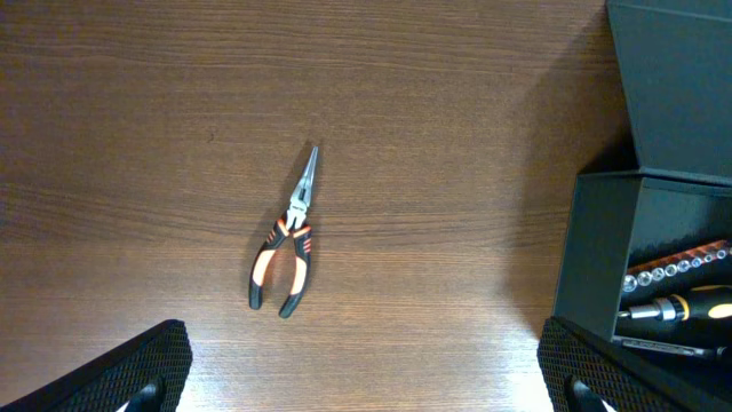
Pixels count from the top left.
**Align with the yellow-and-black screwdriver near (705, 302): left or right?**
Right.

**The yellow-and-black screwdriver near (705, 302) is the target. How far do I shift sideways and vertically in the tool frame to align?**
32.5 cm to the right and 16.6 cm down.

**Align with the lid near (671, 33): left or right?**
Right.

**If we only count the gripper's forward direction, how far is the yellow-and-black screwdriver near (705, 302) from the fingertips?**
20.6 cm.

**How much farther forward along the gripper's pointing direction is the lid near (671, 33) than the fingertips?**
31.3 cm.

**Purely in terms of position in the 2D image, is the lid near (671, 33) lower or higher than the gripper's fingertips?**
Higher.

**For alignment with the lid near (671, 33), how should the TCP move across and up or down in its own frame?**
28.7 cm to the right and 6.6 cm up.

